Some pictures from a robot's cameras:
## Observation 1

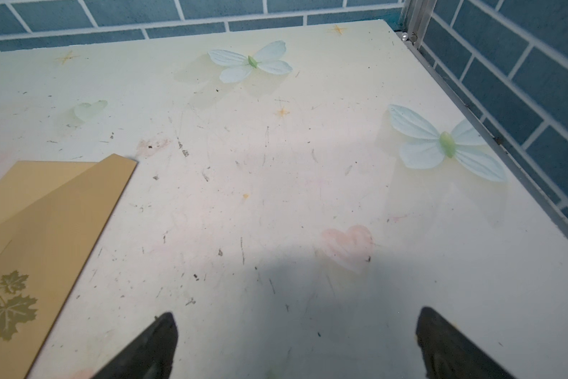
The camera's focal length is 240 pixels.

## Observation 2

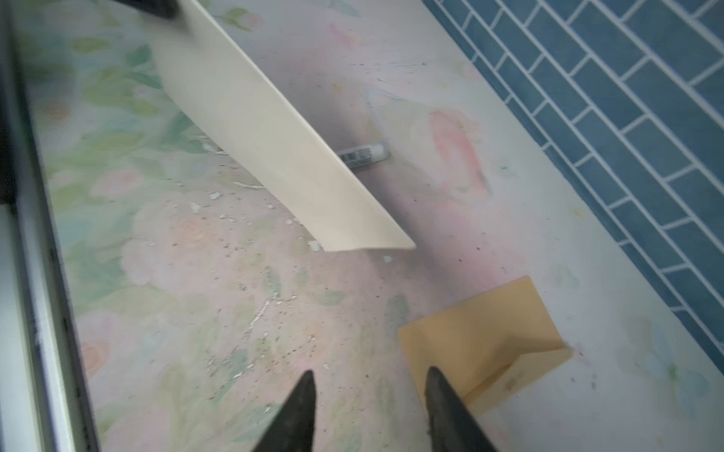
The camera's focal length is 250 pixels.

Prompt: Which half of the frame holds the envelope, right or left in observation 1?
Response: left

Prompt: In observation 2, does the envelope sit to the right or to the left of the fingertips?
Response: right

